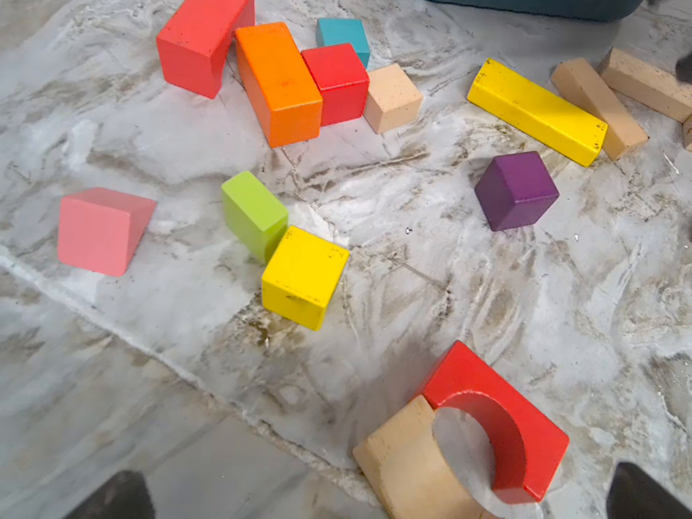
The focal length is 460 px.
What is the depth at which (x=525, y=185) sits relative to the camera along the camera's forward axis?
0.231 m

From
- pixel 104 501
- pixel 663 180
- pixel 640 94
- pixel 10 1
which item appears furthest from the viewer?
pixel 640 94

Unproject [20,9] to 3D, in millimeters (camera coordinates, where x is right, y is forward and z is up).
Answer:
(-184, 268, 134)

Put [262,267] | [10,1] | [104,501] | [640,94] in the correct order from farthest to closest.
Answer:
[640,94], [10,1], [262,267], [104,501]

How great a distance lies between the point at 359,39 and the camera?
283 millimetres

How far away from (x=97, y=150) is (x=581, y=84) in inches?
11.74

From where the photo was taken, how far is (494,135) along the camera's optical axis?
0.930ft

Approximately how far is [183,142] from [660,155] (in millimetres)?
311

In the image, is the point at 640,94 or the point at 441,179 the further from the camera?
the point at 640,94

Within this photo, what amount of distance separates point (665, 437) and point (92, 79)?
34.2 centimetres

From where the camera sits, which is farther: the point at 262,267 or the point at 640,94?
the point at 640,94

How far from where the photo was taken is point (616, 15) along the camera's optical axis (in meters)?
0.347

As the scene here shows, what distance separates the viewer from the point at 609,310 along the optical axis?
0.241 metres

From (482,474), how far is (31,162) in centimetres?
24.9

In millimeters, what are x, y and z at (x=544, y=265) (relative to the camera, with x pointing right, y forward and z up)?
(112, 247, -3)

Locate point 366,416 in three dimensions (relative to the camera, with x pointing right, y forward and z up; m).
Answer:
(0.010, 0.202, -0.063)

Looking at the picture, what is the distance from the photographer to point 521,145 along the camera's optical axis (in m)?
0.283

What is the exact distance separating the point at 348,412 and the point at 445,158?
148 millimetres

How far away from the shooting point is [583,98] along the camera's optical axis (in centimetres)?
29.4

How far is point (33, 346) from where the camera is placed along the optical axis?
0.644ft

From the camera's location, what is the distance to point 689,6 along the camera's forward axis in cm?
39.2

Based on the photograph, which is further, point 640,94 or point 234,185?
point 640,94

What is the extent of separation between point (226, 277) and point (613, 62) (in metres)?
0.304
